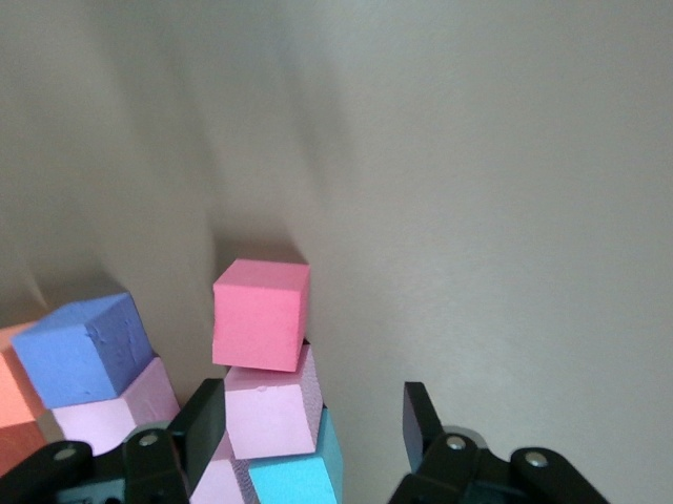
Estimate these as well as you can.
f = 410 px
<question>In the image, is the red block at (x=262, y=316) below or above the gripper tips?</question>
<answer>above</answer>
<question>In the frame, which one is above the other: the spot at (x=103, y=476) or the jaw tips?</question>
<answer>the jaw tips</answer>
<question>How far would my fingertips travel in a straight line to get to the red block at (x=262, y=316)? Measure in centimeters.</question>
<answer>11.7</answer>
